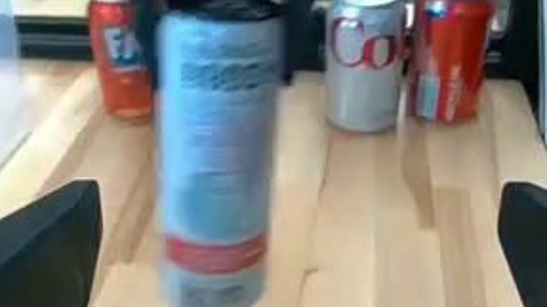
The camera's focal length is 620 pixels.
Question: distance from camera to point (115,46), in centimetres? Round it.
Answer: 52 cm

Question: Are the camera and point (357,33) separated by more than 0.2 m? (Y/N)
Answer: Y

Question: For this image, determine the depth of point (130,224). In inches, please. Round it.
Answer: 18 in

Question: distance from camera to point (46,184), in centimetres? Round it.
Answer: 50 cm

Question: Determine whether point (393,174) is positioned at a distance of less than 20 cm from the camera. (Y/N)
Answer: N

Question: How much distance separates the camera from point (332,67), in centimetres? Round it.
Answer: 52 cm

